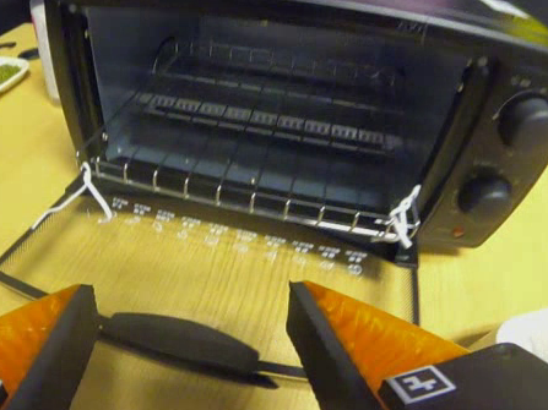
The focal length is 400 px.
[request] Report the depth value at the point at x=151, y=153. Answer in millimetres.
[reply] 317
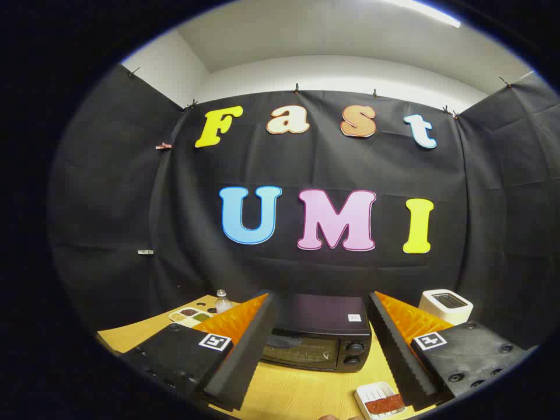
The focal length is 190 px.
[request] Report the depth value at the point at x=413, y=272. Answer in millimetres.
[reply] 705
